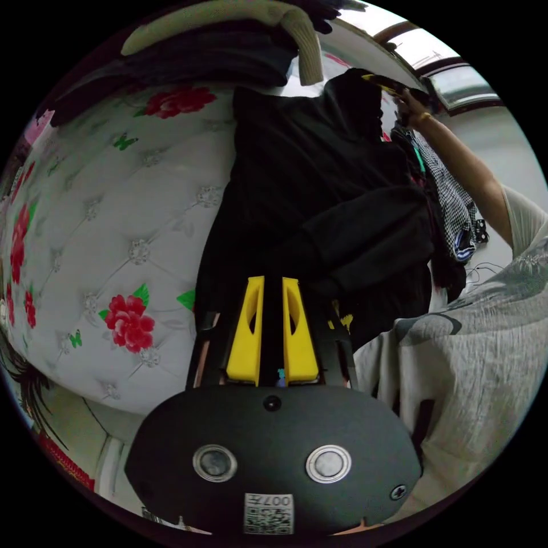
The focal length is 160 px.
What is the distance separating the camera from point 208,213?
0.208 meters

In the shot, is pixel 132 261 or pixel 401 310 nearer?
pixel 132 261

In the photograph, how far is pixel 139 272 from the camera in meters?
0.177

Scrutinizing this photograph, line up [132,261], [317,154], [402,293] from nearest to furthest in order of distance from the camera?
[132,261] → [317,154] → [402,293]

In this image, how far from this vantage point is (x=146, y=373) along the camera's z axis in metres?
0.171

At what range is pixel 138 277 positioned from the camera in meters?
0.177

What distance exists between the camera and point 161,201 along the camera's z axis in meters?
0.184

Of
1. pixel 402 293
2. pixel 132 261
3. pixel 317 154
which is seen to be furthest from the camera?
pixel 402 293

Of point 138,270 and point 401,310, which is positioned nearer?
point 138,270

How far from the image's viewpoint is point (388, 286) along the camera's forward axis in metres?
0.310

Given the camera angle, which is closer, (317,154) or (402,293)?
(317,154)

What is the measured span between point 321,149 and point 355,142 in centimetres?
14.7

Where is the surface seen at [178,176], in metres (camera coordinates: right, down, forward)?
(-0.151, -0.157, 0.190)

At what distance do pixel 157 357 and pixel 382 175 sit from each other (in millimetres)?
561

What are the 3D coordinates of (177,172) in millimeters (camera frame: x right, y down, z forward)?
(-154, -166, 189)

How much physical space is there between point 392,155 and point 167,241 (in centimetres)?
57.2

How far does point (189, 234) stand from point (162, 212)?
0.057 m

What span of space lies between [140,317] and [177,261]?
101 millimetres

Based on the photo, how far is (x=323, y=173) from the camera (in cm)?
23.5

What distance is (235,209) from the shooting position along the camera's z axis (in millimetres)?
192

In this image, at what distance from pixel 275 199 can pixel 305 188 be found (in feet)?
0.187

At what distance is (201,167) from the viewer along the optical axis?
20.1 cm

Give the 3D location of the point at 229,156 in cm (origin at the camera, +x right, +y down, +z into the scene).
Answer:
(-7.8, -20.2, 21.4)
